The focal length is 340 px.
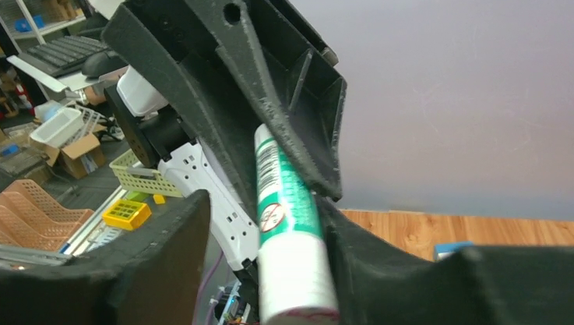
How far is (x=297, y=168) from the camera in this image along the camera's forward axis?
11.3 centimetres

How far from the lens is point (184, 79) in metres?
0.14

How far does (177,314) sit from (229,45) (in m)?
0.10

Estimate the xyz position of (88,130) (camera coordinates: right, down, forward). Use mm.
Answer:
(-1609, -259, 2616)

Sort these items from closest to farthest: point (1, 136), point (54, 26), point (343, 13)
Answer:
point (343, 13) < point (1, 136) < point (54, 26)

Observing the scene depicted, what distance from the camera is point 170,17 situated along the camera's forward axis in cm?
14.1

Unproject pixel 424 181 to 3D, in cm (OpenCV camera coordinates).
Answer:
(28.7, 3.9, 71.5)

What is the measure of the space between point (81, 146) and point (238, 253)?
2552mm

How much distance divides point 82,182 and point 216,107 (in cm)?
282.6

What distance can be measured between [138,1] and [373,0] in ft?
1.60

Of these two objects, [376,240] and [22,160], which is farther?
[22,160]

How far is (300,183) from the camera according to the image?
0.11 m

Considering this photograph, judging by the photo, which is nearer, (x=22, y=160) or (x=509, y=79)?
(x=509, y=79)

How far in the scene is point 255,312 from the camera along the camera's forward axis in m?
0.56

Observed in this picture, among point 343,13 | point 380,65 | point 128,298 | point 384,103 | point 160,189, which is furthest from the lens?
point 160,189

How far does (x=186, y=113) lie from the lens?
141mm

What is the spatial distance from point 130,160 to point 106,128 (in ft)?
7.64

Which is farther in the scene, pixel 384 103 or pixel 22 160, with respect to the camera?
pixel 22 160

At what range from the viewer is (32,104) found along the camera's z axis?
3820 mm

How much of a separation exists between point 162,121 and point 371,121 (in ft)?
1.30

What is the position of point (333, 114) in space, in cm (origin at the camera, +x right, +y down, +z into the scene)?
(2.2, -2.2, 15.6)

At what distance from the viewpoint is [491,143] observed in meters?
0.63

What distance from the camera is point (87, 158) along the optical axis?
257.0 cm
